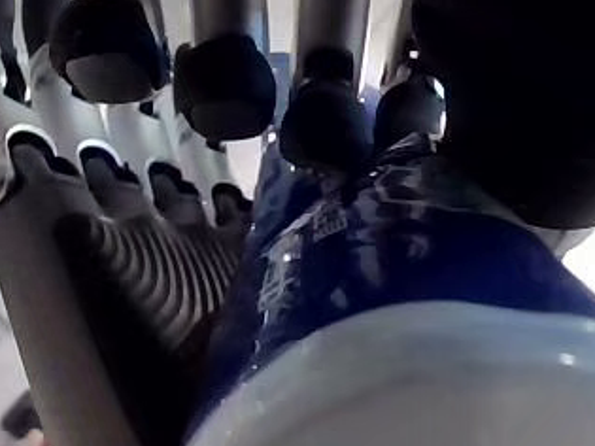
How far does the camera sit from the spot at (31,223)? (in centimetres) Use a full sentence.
The depth of the spot at (31,223) is 9.9 centimetres.
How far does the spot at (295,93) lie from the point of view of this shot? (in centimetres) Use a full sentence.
Along the camera's viewing axis, the spot at (295,93) is 12.1 centimetres out.
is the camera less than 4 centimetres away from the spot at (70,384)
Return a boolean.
false
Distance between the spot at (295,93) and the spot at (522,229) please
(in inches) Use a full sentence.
Going straight from the spot at (295,93) to the spot at (522,229) covers 2.5 inches.
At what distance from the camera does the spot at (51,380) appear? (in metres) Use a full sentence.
The spot at (51,380) sits 0.090 metres from the camera.
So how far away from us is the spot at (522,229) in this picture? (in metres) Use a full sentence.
The depth of the spot at (522,229) is 0.073 metres.
